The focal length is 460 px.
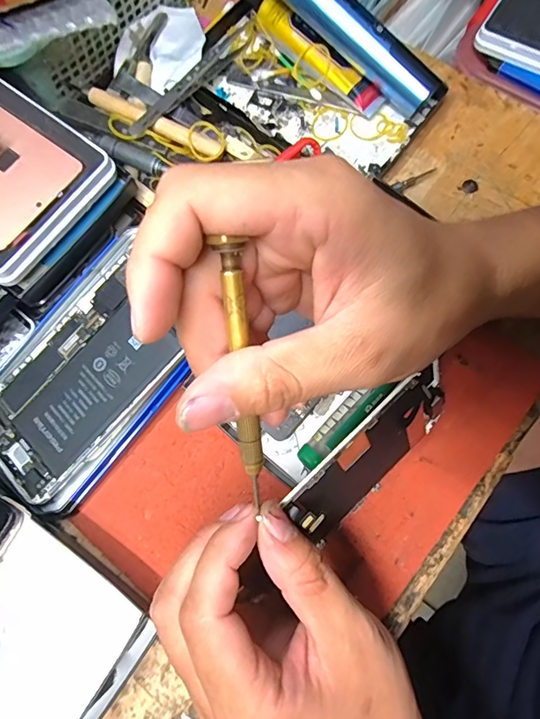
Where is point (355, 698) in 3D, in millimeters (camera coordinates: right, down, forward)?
(33, 131, 177)

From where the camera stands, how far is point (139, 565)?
264mm

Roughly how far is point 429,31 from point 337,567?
50.6cm

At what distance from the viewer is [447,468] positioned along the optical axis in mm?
271

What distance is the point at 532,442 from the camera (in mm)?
386

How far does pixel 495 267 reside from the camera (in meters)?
0.174

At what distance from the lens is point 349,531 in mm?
263

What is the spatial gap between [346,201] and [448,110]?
0.897ft

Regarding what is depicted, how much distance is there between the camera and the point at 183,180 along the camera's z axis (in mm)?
126

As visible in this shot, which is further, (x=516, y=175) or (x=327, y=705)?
(x=516, y=175)

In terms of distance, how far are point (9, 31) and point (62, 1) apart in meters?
0.037

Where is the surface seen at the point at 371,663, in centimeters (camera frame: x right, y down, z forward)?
(4.1, 12.2, 18.4)

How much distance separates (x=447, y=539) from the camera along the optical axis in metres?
0.264

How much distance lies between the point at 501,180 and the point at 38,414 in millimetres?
347

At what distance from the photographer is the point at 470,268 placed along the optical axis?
164mm

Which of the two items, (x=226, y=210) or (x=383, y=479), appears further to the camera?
(x=383, y=479)

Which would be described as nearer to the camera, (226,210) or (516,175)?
(226,210)

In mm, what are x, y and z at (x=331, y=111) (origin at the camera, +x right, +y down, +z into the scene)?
(46, -186, 343)

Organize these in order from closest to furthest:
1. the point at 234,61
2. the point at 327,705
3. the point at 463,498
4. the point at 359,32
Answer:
the point at 327,705 < the point at 463,498 < the point at 359,32 < the point at 234,61

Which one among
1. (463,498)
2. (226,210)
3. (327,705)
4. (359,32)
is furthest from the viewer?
(359,32)

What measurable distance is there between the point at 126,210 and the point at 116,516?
209mm

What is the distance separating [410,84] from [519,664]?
0.455 meters

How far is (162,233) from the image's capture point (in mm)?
128
